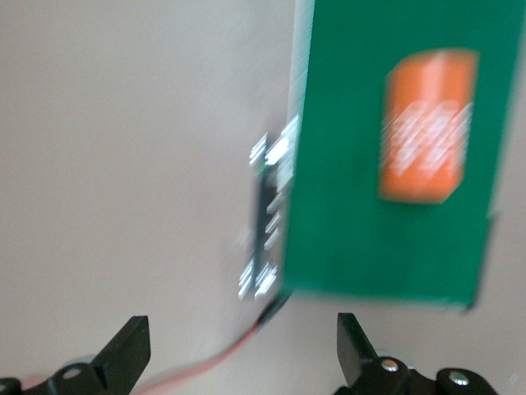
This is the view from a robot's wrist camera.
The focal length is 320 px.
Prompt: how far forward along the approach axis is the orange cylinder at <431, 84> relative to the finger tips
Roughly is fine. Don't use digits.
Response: fifty-one millimetres

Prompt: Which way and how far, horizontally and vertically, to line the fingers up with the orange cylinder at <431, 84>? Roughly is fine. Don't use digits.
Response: one hundred seventeen millimetres to the right and one hundred thirty-three millimetres up

